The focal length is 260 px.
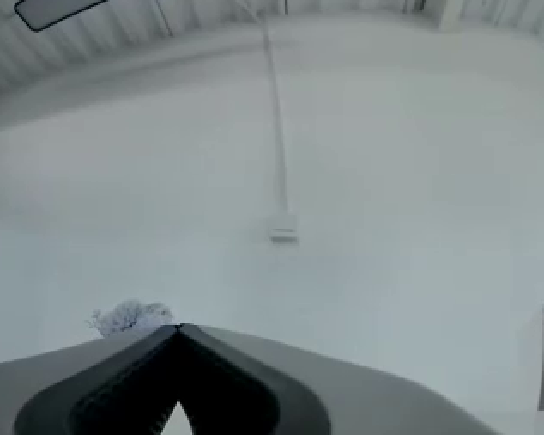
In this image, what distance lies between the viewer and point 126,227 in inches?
36.02

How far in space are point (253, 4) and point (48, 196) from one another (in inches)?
61.76

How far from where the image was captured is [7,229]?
35.19 inches

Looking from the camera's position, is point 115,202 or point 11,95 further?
point 11,95

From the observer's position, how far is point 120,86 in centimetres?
119.2

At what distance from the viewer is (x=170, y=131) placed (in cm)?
107.0

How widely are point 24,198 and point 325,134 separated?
153.0cm

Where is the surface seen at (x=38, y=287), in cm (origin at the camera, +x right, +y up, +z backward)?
(-98.4, -34.2, -81.1)

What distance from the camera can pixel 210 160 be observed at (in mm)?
1016

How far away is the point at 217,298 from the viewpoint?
0.841 metres

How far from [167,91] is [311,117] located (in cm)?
72.7

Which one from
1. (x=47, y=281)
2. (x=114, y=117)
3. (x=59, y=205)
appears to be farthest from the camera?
(x=114, y=117)

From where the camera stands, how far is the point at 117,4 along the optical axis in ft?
3.415

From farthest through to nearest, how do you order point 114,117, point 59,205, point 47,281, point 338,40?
1. point 338,40
2. point 114,117
3. point 59,205
4. point 47,281

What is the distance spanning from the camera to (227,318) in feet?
2.688

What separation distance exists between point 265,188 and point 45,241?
3.357 ft

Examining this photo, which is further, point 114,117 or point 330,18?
point 330,18

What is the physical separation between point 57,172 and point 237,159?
3.114 feet

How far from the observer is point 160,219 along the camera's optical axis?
929 millimetres

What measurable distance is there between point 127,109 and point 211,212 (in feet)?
2.535

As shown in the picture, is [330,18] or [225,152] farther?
[330,18]

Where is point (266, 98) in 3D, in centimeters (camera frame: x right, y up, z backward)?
(-0.3, 52.7, -112.0)

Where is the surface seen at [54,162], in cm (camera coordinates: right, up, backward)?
(-113.7, 29.1, -102.9)
